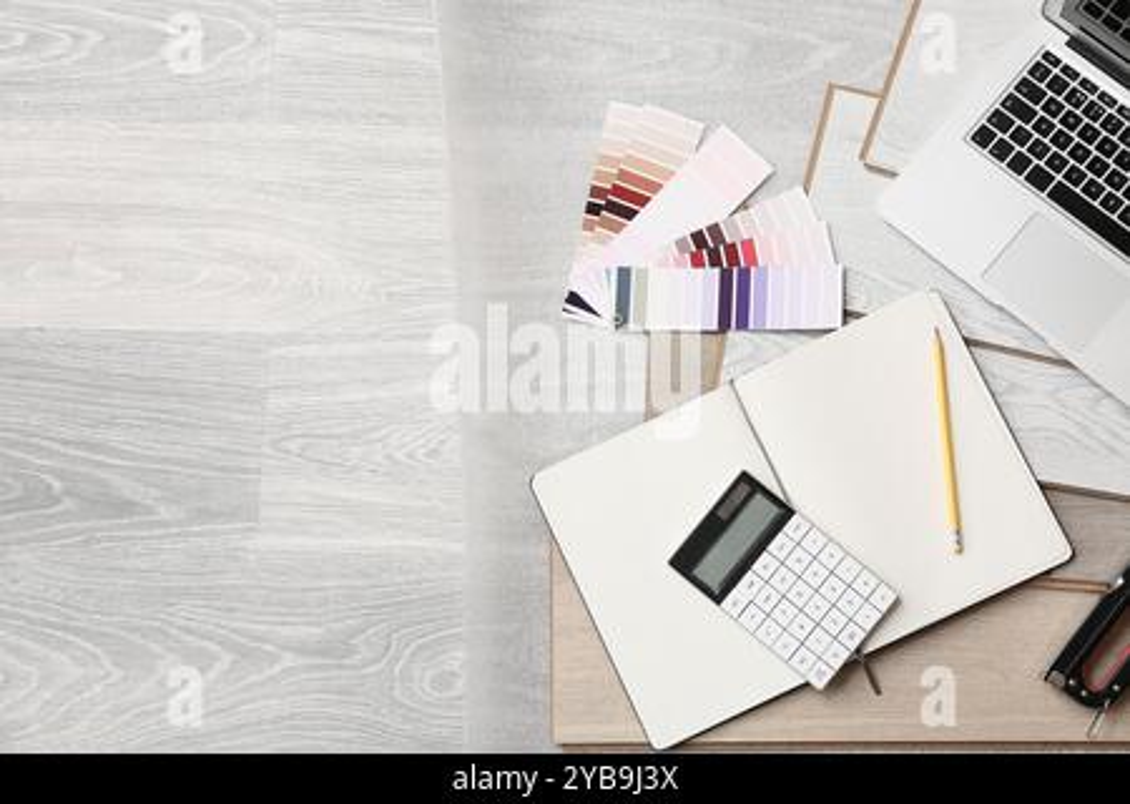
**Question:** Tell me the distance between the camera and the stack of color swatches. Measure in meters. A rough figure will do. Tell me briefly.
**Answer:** The depth is 1.7 metres.

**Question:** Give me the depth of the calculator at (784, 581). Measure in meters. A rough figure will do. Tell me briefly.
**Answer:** Somewhere near 1.6 metres.

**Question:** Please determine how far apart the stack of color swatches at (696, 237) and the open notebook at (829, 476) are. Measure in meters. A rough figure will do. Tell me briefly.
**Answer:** Somewhere around 0.2 metres.

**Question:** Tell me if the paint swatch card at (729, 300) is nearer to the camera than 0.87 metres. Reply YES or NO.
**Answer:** NO.

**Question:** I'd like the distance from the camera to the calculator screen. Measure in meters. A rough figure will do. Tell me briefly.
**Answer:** That's 1.6 metres.

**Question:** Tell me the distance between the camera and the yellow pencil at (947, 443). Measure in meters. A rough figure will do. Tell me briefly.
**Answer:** About 1.6 metres from the camera.

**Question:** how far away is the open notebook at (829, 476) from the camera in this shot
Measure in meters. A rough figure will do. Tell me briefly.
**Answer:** 1.6 metres.

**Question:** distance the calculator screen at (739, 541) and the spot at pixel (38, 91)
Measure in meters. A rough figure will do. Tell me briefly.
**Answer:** 0.8 metres or so.

